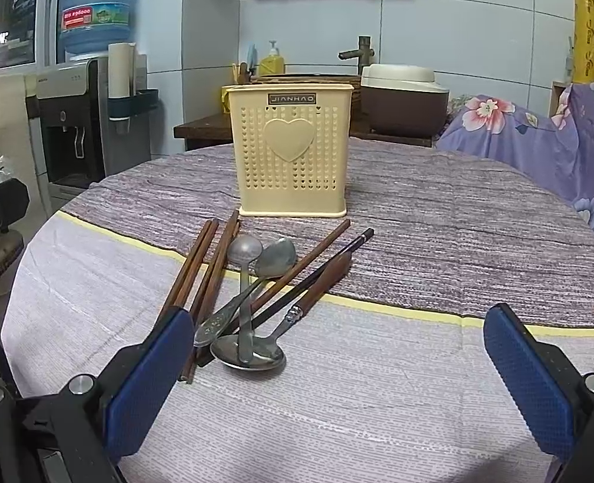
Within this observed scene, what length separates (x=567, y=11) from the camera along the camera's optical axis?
86.5 cm

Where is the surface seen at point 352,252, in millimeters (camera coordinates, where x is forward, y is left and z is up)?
(339, -52, -11)

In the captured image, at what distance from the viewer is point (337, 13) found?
1180mm

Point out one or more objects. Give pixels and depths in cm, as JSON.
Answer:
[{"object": "cream perforated utensil holder", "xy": [292, 152], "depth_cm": 40.2}, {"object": "table", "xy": [397, 414], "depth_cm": 18.8}, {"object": "dark-handled utensil", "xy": [317, 290], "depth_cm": 29.5}]

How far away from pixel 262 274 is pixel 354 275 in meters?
0.083

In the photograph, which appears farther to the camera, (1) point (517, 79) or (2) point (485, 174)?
(1) point (517, 79)

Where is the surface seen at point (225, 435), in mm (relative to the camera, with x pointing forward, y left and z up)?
(181, 42, -109)

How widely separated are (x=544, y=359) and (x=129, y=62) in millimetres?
1142

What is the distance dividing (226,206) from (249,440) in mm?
339

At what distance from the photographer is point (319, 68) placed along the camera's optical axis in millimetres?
1298

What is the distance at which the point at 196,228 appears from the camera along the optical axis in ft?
1.375

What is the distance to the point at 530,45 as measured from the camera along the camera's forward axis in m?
0.990

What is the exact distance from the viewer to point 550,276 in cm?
29.0

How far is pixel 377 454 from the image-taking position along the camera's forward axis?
0.166 meters

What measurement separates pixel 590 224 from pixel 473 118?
41.8 centimetres

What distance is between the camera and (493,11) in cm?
98.4

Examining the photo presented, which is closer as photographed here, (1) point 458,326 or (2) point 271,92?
(1) point 458,326
